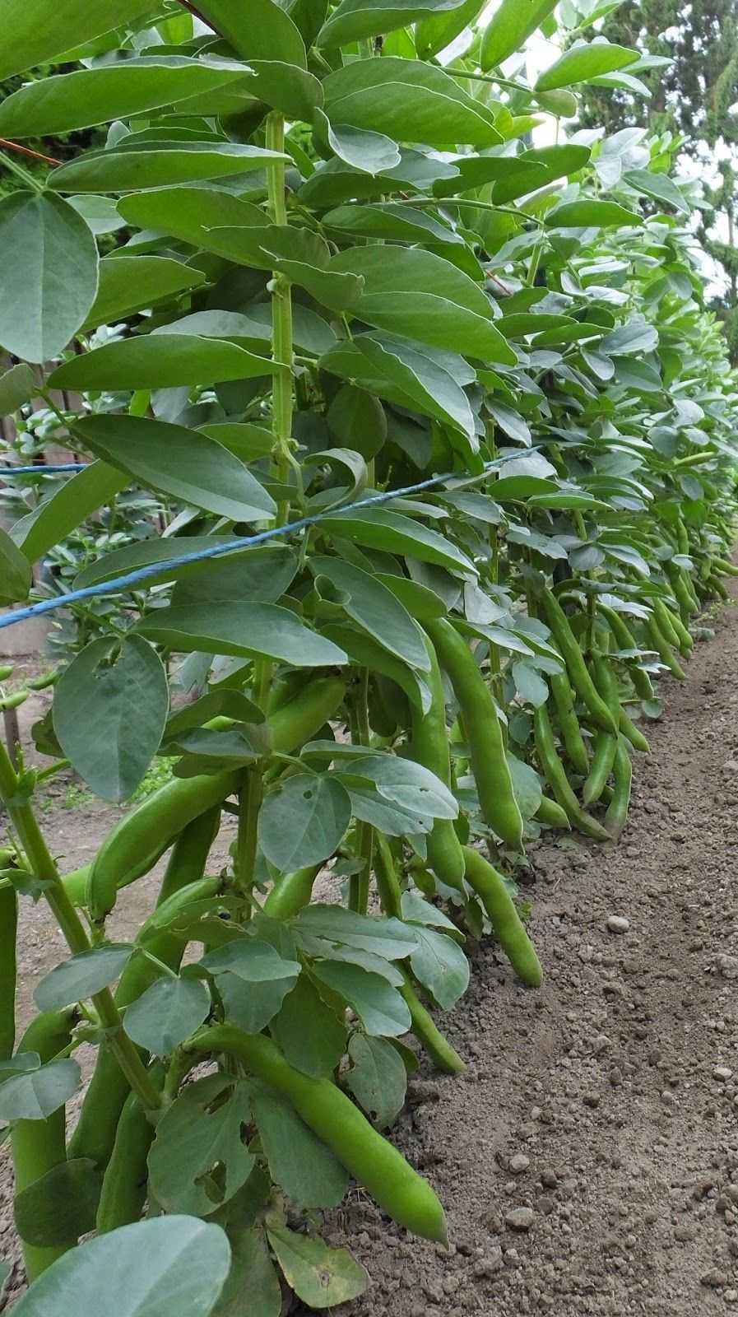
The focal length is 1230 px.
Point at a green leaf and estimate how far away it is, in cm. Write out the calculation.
Position in the image: (157, 165)
Opposite edges: (48, 178), (288, 157)
Apparent size = sqrt((288 - 48)**2 + (178 - 157)**2) = 241 px
True size ~ 9.2 cm
Distance from the camera = focal length * true size / apparent size = 1230 * 9.2 / 241 = 47.0 cm
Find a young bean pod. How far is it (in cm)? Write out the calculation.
Position in the image: (39, 1134)
Opposite edges: (32, 1279), (48, 1013)
Apparent size = sqrt((48 - 32)**2 + (1279 - 1013)**2) = 266 px
True size ~ 13.8 cm
Distance from the camera = focal length * true size / apparent size = 1230 * 13.8 / 266 = 63.8 cm
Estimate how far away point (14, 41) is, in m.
0.405
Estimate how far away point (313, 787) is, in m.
0.594
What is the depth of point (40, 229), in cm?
43.3
